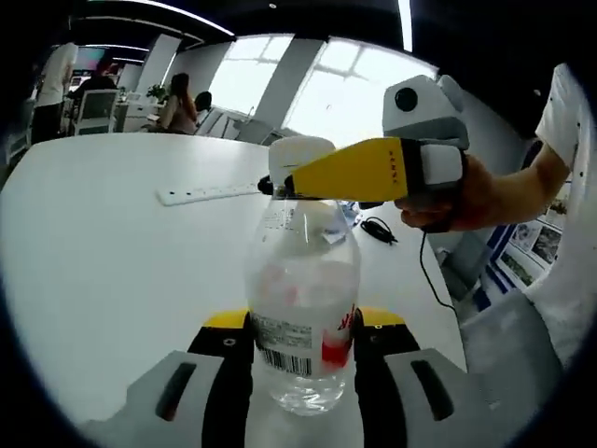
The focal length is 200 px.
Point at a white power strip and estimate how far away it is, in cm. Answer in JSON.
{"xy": [179, 196], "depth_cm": 30.1}
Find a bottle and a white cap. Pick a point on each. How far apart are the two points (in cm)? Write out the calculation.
Bottle: at (303, 260), depth ≈ 7.8 cm
White cap: at (291, 153), depth ≈ 8.2 cm
Offset in the image plane ≈ 4.6 cm
Depth offset = 8.2 - 7.8 = 0.4 cm
Total distance = sqrt(offset in the image plane^2 + depth offset^2) = sqrt(4.6^2 + 0.4^2) = 4.6 cm
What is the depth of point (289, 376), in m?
0.086
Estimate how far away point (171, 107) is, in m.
1.228
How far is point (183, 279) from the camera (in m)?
0.174
